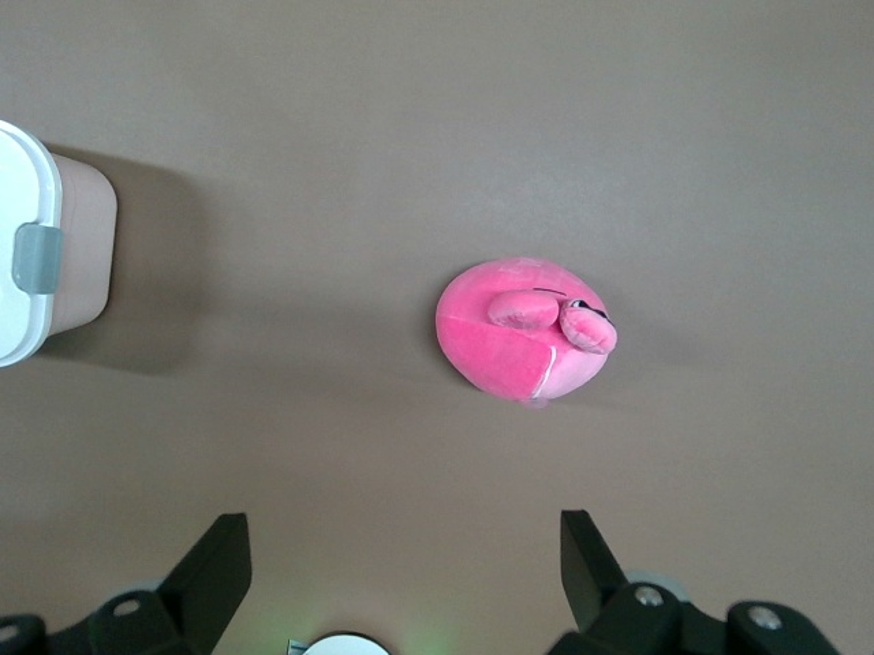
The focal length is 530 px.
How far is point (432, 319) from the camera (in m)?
0.645
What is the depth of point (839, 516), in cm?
66.5
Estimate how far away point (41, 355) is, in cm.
66.9
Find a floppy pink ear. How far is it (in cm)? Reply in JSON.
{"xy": [523, 310], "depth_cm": 45.2}
